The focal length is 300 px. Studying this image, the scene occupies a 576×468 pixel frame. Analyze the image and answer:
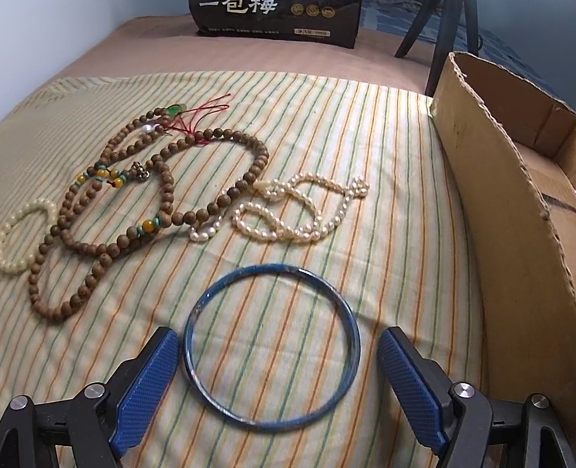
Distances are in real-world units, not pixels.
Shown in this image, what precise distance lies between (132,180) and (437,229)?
0.178m

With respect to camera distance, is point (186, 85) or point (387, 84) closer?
point (186, 85)

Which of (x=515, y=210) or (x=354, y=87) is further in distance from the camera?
(x=354, y=87)

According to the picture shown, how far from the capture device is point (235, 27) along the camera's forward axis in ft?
1.081

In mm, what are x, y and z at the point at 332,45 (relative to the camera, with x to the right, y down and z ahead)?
(59, -246, 325)

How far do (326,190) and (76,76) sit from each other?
389mm

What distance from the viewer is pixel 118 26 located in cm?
39.9

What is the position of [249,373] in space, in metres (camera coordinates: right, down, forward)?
(-0.014, 0.052, 0.101)

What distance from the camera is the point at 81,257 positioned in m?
0.128

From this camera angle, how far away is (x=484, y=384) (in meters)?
0.095

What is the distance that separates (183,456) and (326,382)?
2.45 inches

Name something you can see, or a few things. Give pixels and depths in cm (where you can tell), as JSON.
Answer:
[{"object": "blue bangle", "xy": [269, 268]}, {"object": "open cardboard box", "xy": [524, 244], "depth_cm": 8.3}, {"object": "tripod", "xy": [452, 4]}, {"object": "black packet", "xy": [279, 4], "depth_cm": 29.4}, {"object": "pearl strand", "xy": [303, 229]}]

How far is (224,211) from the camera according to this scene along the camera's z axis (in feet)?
0.476

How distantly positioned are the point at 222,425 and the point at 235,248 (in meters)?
0.077

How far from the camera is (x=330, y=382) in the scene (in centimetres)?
10.0

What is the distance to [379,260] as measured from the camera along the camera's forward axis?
0.431 feet

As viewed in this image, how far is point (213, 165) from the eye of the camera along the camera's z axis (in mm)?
167

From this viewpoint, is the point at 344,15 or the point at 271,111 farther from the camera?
the point at 344,15
